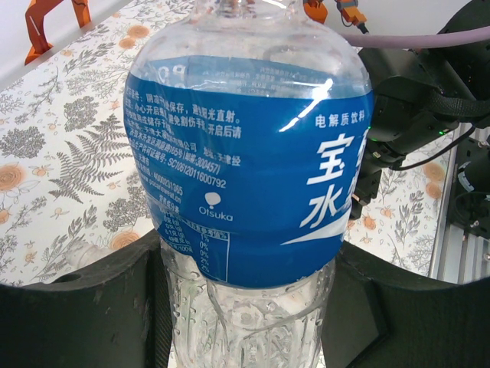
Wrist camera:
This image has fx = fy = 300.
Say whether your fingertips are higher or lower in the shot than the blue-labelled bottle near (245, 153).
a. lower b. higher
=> a.
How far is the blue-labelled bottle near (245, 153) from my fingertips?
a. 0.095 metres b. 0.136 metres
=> a.
